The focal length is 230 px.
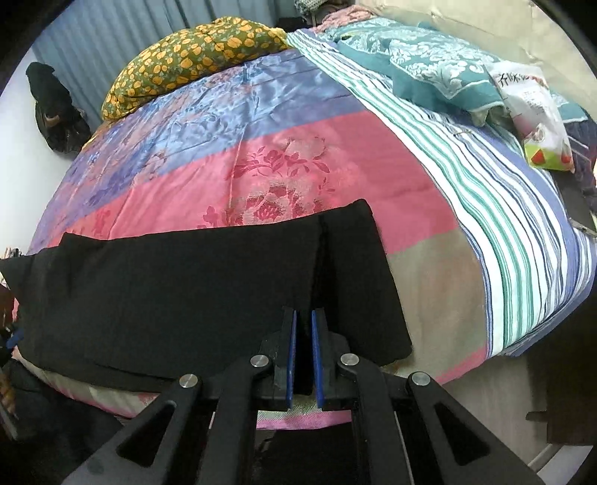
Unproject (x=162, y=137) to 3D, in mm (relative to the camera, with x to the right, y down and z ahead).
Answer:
(-332, -285, 432)

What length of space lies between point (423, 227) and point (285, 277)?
13.4 centimetres

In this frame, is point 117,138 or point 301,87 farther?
point 117,138

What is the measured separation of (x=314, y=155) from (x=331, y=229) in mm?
125

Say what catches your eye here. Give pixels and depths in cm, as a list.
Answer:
- black pants (187, 284): 18.7 cm
- bed (336, 164): 25.2 cm

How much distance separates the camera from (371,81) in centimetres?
37.1

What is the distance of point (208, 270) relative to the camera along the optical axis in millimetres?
189

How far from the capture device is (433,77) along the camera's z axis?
240 millimetres

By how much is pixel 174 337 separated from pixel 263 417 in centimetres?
9.8

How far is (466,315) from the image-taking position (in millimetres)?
154

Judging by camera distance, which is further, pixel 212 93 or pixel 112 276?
pixel 212 93

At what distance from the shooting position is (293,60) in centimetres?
56.1

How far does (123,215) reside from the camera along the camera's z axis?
11.77 inches

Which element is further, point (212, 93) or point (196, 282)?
point (212, 93)

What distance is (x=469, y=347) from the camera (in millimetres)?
147

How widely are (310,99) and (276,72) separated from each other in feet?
0.965

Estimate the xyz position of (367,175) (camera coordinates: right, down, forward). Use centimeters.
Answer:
(7.3, -8.9, 23.6)

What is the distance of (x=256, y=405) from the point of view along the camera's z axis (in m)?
0.062
